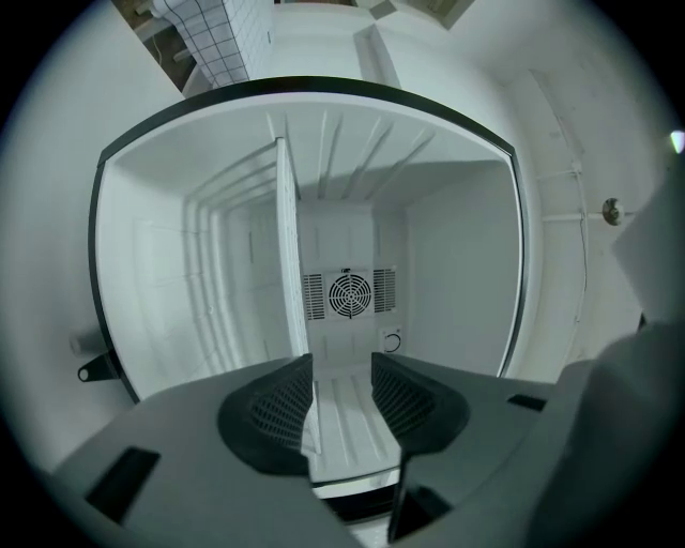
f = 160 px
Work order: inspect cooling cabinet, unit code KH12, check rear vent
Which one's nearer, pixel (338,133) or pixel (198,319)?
Pixel (338,133).
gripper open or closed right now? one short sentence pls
The gripper is open.
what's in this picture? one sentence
A fisheye view past two dark gripper fingers into a white fridge-like compartment with a thin white panel inside and a round vent on the back wall.
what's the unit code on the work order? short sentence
The unit code is KH12.
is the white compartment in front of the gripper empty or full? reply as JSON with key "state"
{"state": "empty"}
